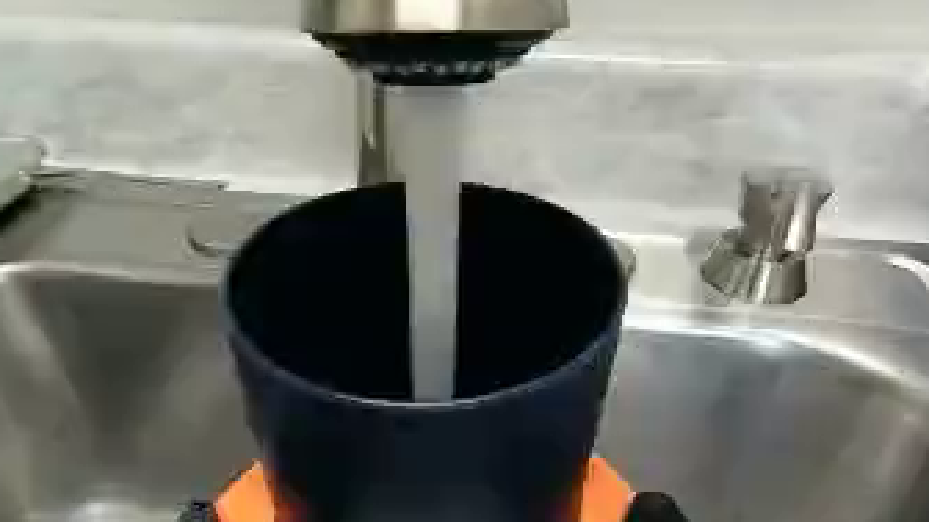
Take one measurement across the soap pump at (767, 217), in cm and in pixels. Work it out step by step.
Physical span ~ 6.9 cm
Edge pixels: (746, 303), (779, 169)
Span in pixels = sqrt((779 - 746)**2 + (303 - 169)**2) = 138 px
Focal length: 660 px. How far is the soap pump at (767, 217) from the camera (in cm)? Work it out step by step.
Distance from the camera = focal length * physical span / span in pixels = 660 * 6.9 / 138 = 33.0 cm
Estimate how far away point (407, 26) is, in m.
0.11
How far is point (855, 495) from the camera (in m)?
0.32
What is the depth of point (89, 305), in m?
0.39
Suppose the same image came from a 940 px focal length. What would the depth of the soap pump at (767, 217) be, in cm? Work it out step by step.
Distance from the camera = focal length * physical span / span in pixels = 940 * 6.9 / 138 = 47.0 cm
